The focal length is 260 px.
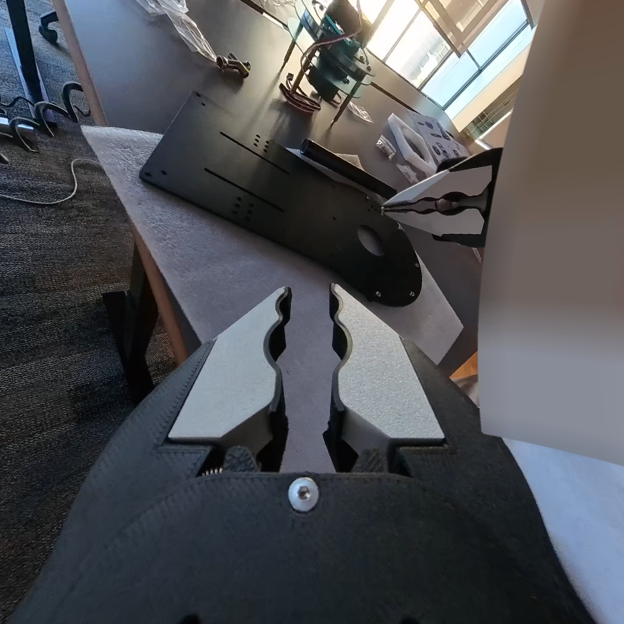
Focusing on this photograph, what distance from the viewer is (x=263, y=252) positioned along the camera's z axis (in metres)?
0.203

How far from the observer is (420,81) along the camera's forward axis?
466.5 centimetres

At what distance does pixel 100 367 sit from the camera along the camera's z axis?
0.949 metres

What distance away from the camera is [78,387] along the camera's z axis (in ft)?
2.940

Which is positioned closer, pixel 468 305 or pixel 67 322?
pixel 468 305

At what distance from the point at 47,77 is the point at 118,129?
1885 millimetres

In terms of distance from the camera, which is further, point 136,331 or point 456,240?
point 136,331

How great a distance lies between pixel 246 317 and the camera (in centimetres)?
10.7

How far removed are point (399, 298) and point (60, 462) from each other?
111.9cm

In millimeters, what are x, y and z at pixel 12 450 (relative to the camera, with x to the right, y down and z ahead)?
(-870, 403, 760)

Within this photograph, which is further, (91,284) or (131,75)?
(91,284)

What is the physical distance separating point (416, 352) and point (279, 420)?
0.050 m

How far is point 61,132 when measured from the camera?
121.1 cm

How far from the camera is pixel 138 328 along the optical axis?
2.364ft

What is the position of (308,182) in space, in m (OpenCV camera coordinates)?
(-0.003, -0.133, 0.268)

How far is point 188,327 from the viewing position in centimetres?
15.2

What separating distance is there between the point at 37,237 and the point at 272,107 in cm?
122.4

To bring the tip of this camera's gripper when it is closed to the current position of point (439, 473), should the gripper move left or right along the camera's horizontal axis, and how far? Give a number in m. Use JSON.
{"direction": "right", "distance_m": 0.028}

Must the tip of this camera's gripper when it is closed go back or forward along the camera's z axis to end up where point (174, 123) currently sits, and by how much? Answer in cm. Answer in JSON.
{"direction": "forward", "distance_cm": 4.8}

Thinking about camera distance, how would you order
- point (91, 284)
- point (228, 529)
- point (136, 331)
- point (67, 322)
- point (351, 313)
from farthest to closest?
point (91, 284)
point (67, 322)
point (136, 331)
point (351, 313)
point (228, 529)

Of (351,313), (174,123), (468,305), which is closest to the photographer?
(351,313)

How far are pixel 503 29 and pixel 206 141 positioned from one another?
6899 mm

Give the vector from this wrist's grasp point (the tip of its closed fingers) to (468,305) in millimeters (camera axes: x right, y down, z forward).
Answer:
(236, 5, 242)

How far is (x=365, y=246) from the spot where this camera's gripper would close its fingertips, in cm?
15.1

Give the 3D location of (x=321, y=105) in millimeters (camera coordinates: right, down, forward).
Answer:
(15, -306, 388)

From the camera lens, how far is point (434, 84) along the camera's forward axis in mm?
4873

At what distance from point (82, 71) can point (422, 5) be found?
17.463 feet
